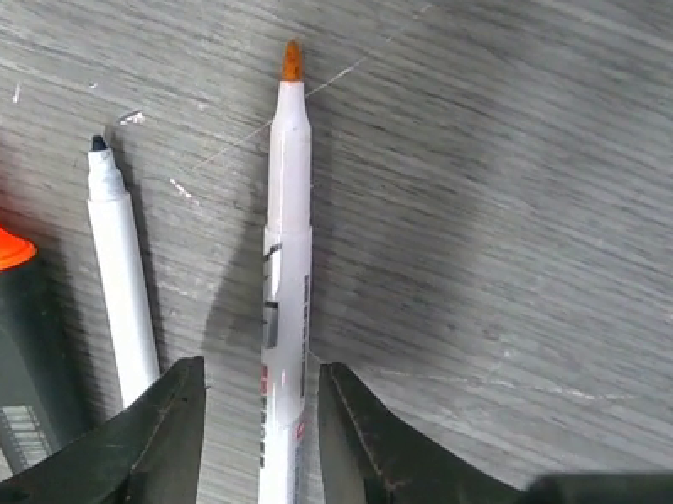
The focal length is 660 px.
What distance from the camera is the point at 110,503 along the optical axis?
0.220 ft

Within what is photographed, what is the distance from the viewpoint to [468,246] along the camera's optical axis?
0.142 m

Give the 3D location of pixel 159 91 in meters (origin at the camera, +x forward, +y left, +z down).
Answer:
(0.134, 0.036, -0.032)

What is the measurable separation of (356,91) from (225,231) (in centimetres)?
4.1

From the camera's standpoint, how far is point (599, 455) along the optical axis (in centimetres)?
15.9

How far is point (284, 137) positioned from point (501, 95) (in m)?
0.042

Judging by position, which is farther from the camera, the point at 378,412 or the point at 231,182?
the point at 231,182

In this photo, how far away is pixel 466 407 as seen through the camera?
157mm

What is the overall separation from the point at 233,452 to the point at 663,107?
0.122m

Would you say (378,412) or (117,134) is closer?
(378,412)

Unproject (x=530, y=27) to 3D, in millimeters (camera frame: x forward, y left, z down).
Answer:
(126, -35, -40)

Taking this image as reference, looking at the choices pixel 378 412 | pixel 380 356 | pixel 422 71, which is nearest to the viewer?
pixel 378 412

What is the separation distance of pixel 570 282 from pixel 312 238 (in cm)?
5.5

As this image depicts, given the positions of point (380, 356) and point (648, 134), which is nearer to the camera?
point (648, 134)

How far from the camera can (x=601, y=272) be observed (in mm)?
142

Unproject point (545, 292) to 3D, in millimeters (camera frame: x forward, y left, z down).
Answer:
(145, -44, 9)

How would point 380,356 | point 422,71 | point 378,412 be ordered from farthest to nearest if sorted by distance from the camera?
point 380,356 > point 422,71 > point 378,412

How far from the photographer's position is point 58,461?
8.4cm

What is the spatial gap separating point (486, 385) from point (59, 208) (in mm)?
105

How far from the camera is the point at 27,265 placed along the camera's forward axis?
0.138m

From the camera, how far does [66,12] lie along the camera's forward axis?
0.129m

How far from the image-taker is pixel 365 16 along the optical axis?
12.6cm

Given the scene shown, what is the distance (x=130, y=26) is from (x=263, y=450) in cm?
9.7
